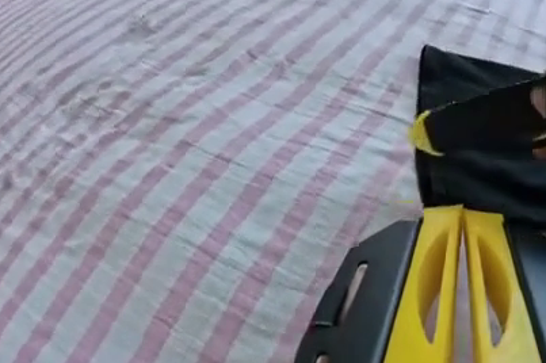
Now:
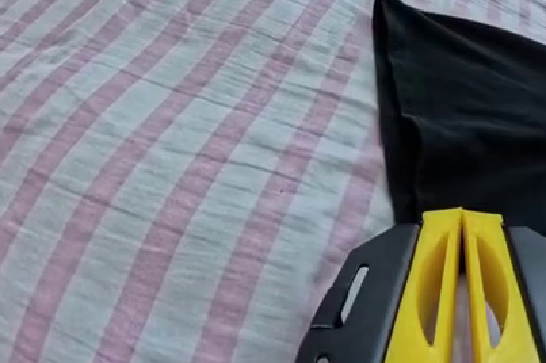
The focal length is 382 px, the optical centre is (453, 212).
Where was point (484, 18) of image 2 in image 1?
[509, 61]
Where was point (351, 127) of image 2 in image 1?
[392, 133]
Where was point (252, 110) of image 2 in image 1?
[326, 119]
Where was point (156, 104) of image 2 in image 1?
[264, 113]
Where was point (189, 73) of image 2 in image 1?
[286, 97]
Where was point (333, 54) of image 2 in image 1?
[384, 88]
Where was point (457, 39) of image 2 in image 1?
[480, 77]
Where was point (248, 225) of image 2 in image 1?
[315, 178]
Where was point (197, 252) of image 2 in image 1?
[281, 189]
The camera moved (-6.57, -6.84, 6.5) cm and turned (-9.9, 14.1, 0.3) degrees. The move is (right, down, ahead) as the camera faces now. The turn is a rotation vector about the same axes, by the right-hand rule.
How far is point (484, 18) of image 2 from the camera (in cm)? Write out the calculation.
Match in image 1: (509, 61)
Lens distortion: too large to triangulate
Depth ≈ 32.8 cm
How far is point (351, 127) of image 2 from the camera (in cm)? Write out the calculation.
Match in image 1: (392, 133)
Lens distortion: small
Without the rotation = (392, 133) rotated by (9.9, -14.1, -0.3) degrees = (282, 52)
Parallax in y = 52 − 127 = -75 px
Pixels from centre = 52 − 212 = -160 px
Depth = (focal length × move down − pixels from centre × move ahead) ÷ parallax = (382 × (-6.84) − (-160) × 6.5) ÷ (-75) = (-2612.88 − (-1040)) ÷ (-75) = -1572.88 ÷ (-75) = 21.0 cm
